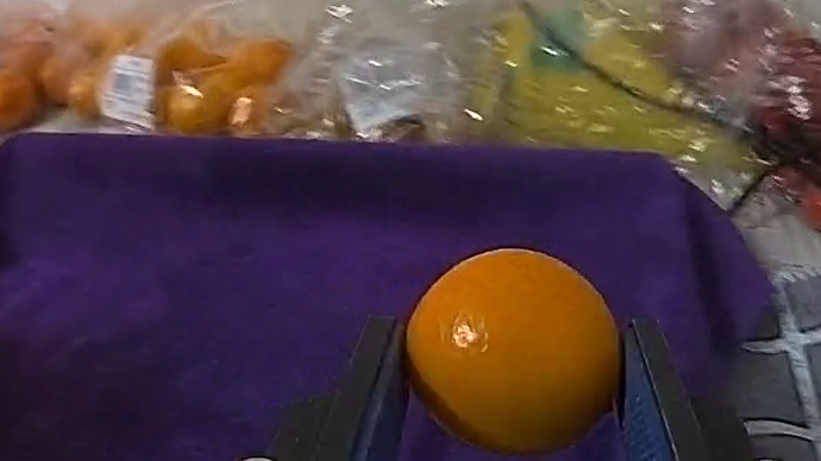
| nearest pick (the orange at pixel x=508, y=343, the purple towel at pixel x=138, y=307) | The orange |
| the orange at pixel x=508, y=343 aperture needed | 0.032 meters |
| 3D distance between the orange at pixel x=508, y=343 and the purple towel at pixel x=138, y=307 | 0.222 meters |
